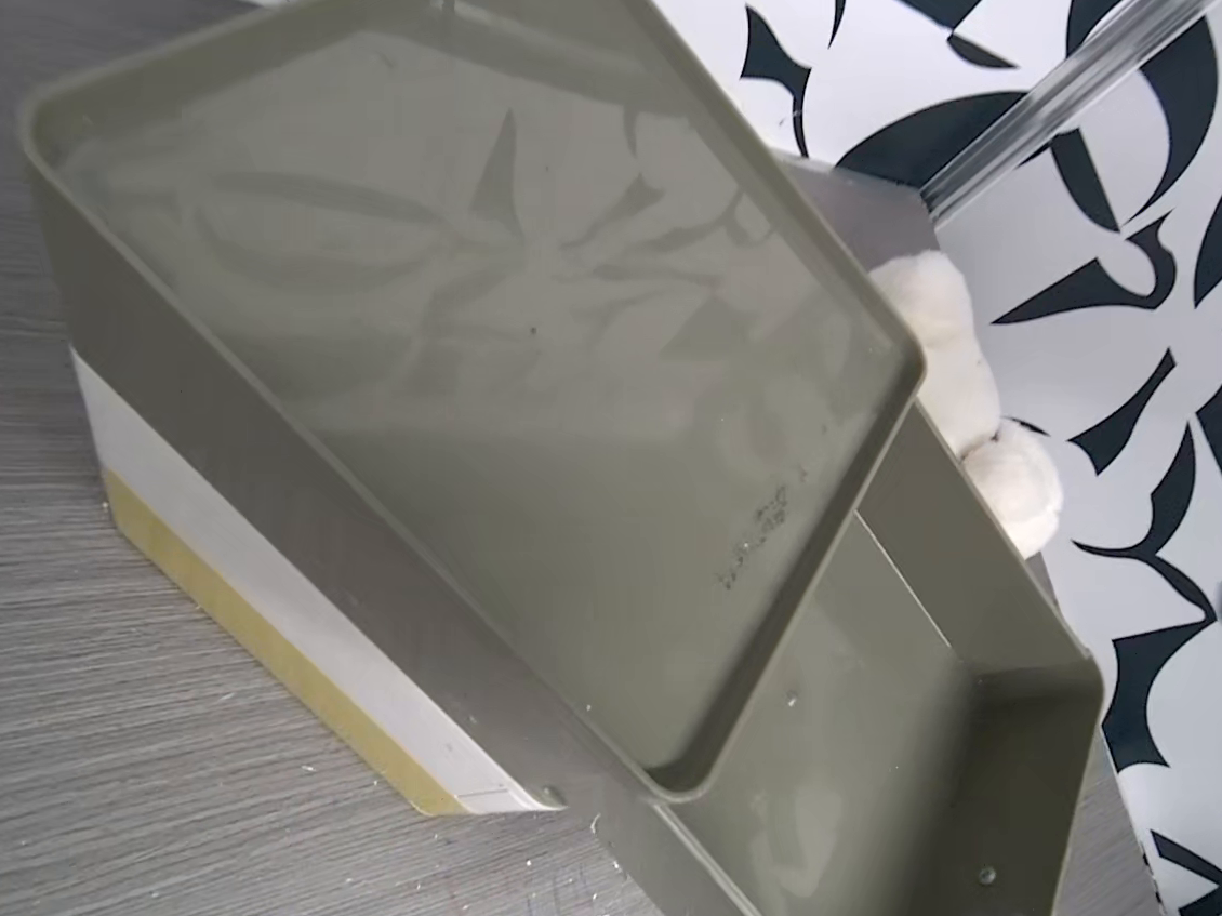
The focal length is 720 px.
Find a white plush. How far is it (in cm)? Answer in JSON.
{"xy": [1007, 462], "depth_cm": 48.7}
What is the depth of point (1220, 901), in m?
0.66
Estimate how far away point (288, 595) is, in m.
0.23
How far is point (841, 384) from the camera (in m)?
0.25
